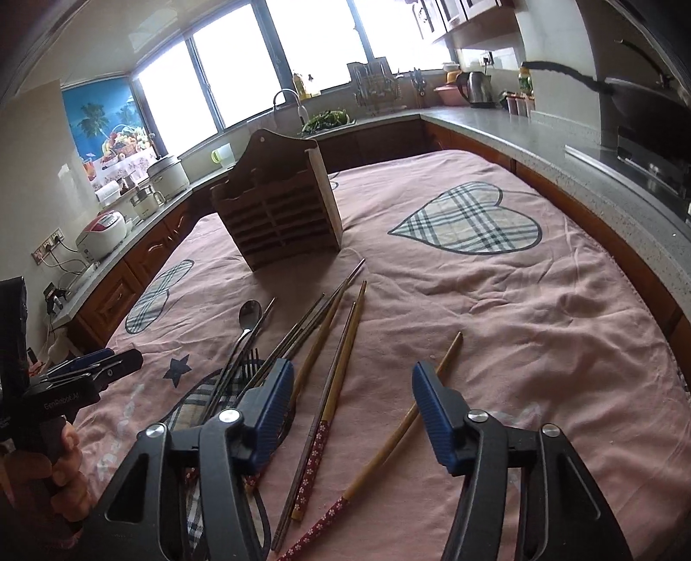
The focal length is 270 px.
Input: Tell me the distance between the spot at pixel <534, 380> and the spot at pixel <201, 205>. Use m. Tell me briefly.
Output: Estimated: 1.826 m.
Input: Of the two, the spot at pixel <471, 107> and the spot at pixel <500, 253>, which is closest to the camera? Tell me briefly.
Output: That would be the spot at pixel <500, 253>.
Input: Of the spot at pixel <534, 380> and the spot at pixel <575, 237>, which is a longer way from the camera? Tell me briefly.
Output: My answer is the spot at pixel <575, 237>.
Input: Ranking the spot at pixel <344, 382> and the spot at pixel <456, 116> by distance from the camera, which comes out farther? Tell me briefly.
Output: Probably the spot at pixel <456, 116>.
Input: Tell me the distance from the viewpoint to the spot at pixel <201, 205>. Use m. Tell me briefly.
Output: Looks like 1.454 m.
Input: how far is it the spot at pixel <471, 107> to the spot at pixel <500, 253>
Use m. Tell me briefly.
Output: 1.373 m or so.
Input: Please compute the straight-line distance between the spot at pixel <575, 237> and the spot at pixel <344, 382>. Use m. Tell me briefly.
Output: roughly 0.308 m
